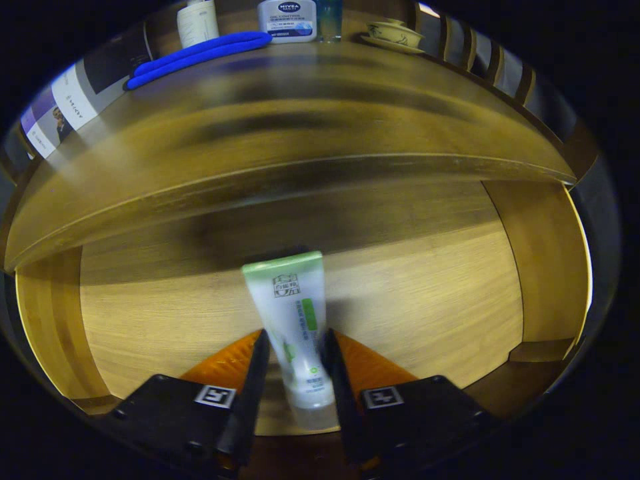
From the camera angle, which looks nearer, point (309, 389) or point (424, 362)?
point (309, 389)

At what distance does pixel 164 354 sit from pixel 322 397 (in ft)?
0.414

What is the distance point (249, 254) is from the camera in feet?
0.500

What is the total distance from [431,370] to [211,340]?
17.2cm

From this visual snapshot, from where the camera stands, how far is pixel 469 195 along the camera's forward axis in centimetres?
17.8

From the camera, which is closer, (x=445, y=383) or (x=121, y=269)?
(x=445, y=383)

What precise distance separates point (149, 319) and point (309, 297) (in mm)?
139

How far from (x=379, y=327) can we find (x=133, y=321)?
20.4cm

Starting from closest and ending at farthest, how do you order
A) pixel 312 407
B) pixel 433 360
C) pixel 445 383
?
pixel 445 383 → pixel 312 407 → pixel 433 360

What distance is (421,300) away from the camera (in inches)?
5.76

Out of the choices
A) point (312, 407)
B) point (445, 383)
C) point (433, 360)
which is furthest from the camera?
point (433, 360)

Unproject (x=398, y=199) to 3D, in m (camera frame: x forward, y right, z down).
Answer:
(0.174, 0.066, -0.039)

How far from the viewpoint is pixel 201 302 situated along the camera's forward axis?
0.444 feet

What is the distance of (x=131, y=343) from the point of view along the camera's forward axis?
114 mm

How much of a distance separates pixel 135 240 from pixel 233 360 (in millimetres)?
155

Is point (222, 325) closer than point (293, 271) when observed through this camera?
No

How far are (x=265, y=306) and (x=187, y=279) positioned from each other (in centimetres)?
7.9

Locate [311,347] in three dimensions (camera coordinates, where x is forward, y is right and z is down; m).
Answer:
(0.110, -0.004, 0.069)

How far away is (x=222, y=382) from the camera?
0.069 m

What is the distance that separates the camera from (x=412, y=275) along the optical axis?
6.03 inches

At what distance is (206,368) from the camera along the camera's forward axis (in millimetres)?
79

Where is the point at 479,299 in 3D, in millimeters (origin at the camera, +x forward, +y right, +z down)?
(145, 139, 56)

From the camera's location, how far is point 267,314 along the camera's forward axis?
0.108 m
